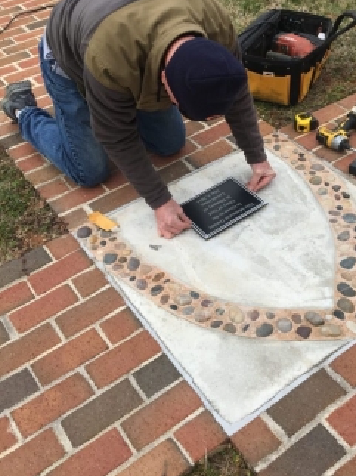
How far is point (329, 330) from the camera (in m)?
2.10
